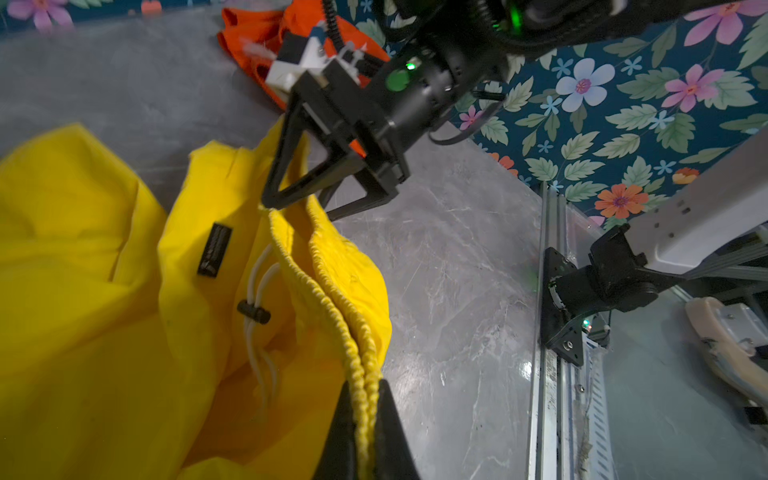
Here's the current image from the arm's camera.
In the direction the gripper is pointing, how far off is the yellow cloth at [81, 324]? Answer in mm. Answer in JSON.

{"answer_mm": 84}

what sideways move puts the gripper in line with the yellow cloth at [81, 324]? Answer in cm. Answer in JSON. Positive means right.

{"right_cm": -19.8}

